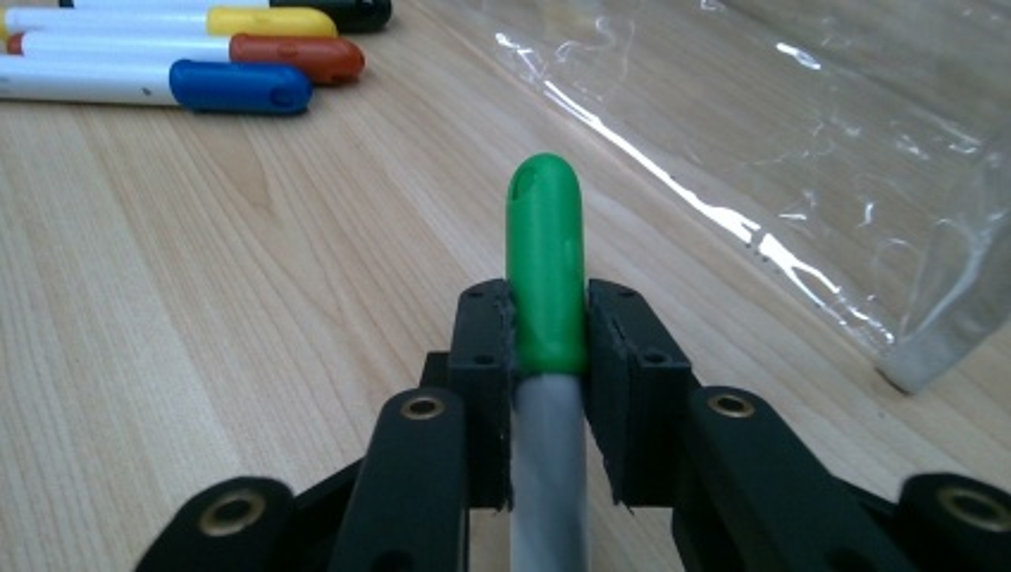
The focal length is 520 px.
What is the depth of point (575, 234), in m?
0.110
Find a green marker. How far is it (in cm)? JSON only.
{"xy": [544, 272], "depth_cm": 9.9}
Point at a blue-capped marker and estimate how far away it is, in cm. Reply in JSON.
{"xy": [220, 89], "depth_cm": 18.2}
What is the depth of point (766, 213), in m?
0.166
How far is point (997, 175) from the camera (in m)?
0.173
